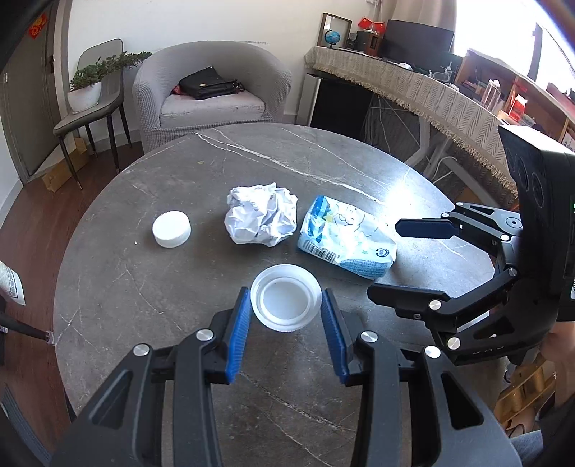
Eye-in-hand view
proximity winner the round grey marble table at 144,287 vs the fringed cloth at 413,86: round grey marble table
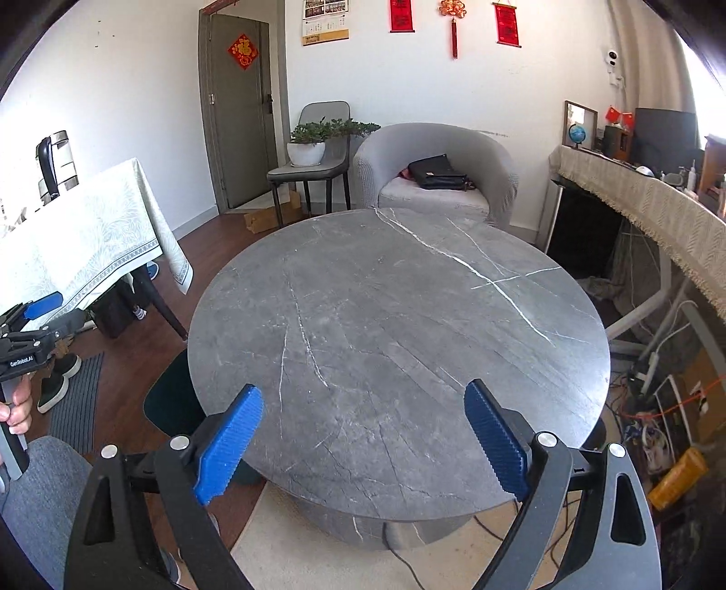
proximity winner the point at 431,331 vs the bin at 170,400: point at 431,331
